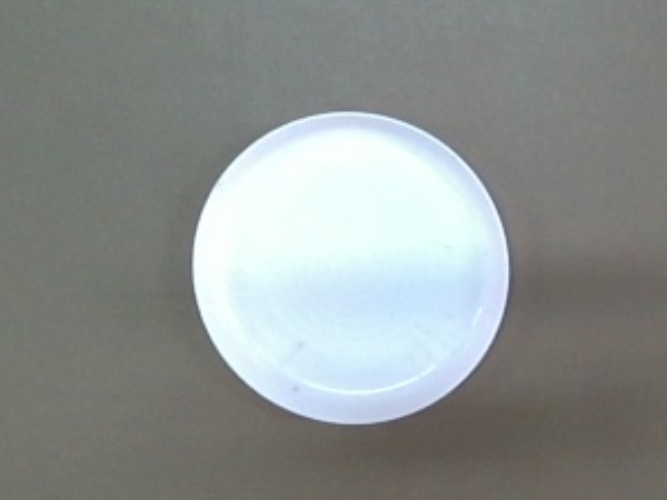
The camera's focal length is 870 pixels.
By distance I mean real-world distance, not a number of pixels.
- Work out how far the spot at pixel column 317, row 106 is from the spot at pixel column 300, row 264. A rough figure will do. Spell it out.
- Nine centimetres
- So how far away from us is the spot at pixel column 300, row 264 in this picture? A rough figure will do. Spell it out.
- Fifty-three centimetres
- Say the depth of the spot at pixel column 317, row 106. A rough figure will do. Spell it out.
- Fifty-two centimetres
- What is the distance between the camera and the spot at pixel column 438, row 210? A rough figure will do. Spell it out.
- Fifty-one centimetres
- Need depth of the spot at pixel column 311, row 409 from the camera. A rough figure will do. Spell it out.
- Fifty-two centimetres
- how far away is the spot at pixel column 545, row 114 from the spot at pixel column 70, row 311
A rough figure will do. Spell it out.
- Thirty-one centimetres
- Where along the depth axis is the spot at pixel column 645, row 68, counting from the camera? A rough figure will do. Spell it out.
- Forty-nine centimetres
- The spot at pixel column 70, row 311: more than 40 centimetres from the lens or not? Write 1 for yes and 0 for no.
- 1
